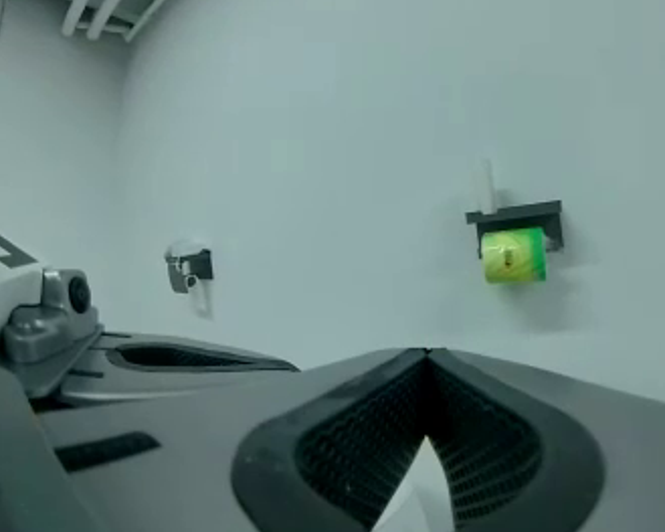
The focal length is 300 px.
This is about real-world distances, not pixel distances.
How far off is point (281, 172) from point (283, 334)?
1.562 feet

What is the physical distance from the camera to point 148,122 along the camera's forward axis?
1.52 m

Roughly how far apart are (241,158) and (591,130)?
1.00m

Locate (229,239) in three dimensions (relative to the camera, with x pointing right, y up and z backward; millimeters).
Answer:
(-353, 82, -1083)

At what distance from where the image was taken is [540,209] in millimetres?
415

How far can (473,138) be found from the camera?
0.54m

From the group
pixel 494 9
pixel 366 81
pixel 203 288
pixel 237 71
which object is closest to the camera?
pixel 494 9

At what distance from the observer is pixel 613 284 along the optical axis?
1.363ft

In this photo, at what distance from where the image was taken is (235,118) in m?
1.02

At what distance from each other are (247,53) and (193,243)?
28.91 inches

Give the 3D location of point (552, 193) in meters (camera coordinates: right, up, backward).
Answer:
(0.406, 0.126, -0.460)

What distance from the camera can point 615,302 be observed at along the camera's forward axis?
0.42 meters

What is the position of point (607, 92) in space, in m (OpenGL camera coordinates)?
(0.493, 0.311, -0.351)

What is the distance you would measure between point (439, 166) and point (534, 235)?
267mm

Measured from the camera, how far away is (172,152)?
1.33 m

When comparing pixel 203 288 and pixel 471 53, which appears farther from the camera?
pixel 203 288

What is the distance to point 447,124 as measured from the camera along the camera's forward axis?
56.9 cm

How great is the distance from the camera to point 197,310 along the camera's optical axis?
1280 millimetres

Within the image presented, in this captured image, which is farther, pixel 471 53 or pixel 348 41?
pixel 348 41

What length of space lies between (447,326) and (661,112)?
2.050ft

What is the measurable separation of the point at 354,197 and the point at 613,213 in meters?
0.57

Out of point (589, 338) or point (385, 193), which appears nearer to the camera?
point (589, 338)

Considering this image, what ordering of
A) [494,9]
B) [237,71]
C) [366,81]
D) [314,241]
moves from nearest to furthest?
[494,9] → [366,81] → [314,241] → [237,71]
